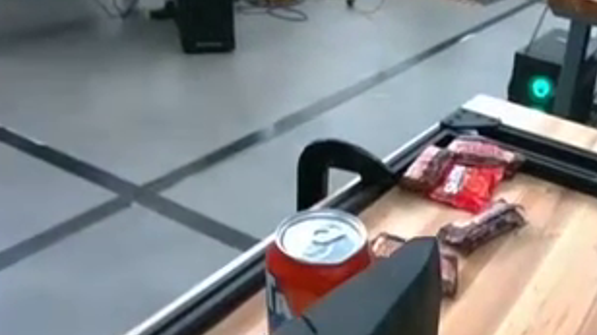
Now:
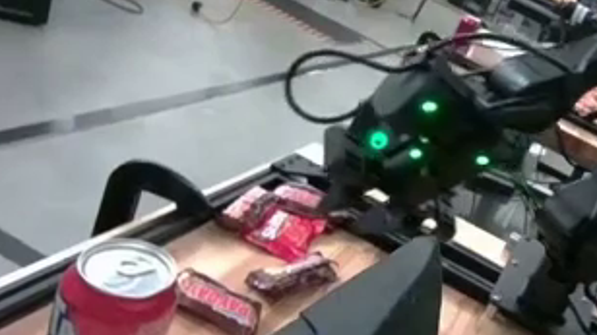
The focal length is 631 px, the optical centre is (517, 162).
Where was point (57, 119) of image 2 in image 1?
[260, 129]
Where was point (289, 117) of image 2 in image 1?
[453, 84]
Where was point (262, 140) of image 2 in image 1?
[433, 112]
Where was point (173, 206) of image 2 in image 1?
[358, 177]
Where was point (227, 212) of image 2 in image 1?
[408, 174]
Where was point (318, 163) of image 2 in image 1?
[485, 113]
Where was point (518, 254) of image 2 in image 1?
out of view
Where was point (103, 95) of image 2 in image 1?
[292, 100]
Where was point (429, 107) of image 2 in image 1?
moved
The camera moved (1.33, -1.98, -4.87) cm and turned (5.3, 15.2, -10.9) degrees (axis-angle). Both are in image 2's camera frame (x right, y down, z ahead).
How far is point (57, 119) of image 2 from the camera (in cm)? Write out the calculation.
Same point in image 1: (260, 129)
Lens distortion: too large to triangulate
Estimated depth ≈ 230.1 cm
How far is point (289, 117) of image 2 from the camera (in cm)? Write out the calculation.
Same point in image 1: (453, 84)
Lens distortion: small
Corrected for the turn = (453, 84) rotated by (-5.3, -15.2, 10.9) degrees = (289, 112)
Disparity in y = 112 - 117 = -5 px, too small to triangulate
Estimated depth ≈ 324.7 cm
